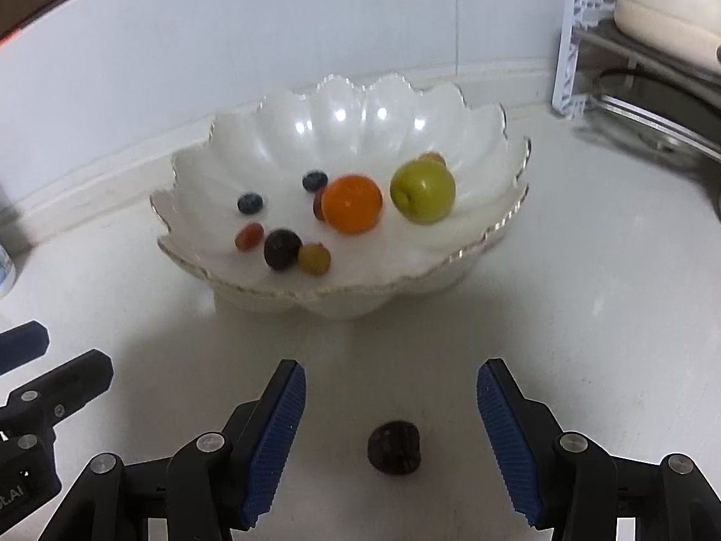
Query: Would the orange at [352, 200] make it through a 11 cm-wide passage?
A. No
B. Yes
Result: B
